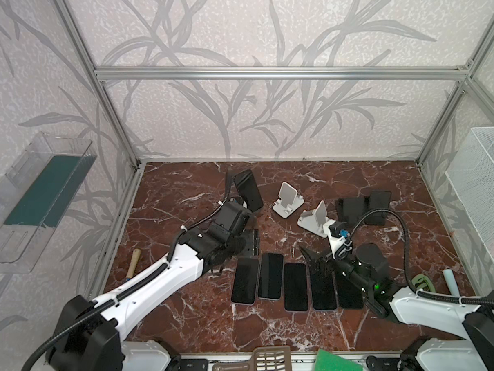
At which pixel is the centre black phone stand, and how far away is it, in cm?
(349, 210), 100.5 cm
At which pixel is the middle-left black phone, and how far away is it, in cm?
(245, 276), 95.4 cm
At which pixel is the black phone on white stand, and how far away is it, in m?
(273, 260), 0.970 m
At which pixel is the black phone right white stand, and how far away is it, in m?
(348, 290), 0.733 m
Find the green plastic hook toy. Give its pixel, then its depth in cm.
(420, 282), 91.0 cm
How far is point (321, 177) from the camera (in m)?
1.194
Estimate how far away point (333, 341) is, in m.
0.814
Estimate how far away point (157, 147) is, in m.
1.238
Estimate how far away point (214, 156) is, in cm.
128.2
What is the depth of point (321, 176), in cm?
119.7
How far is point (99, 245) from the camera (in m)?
1.041
